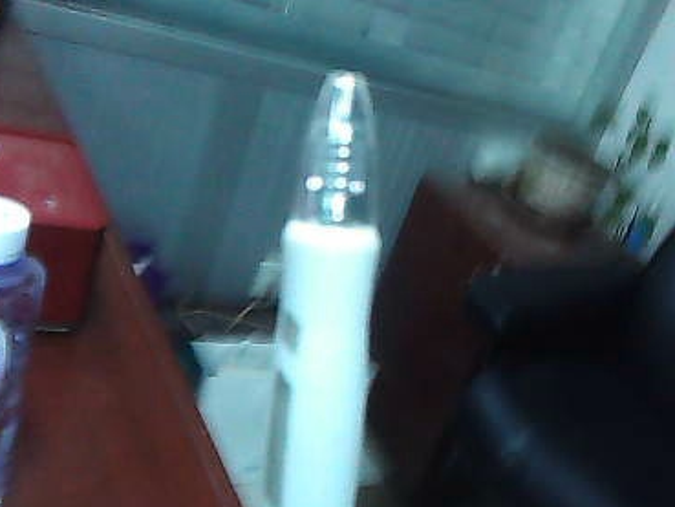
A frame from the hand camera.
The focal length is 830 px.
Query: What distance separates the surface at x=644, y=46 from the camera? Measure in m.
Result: 1.577 metres
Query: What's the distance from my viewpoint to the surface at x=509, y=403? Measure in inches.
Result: 46.5 inches
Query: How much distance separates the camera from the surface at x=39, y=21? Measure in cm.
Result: 129.7 centimetres
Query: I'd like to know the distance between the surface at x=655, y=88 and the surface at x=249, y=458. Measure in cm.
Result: 101.4 centimetres
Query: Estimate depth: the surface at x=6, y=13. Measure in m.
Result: 1.281 metres
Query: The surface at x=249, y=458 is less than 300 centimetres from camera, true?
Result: yes
